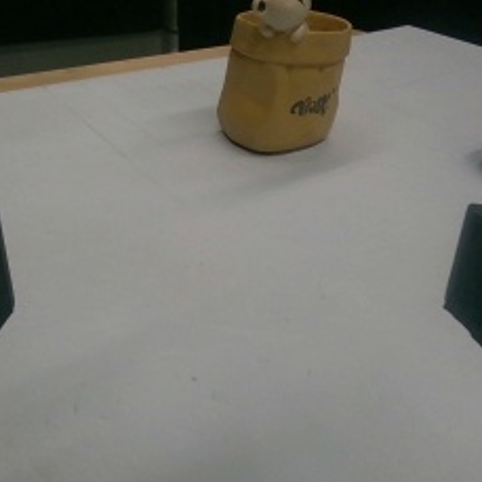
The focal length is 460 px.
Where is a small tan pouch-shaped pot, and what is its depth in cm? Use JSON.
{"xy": [283, 85], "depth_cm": 28.3}
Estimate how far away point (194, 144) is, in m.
0.321
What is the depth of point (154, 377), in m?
0.167
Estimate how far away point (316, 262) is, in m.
0.224
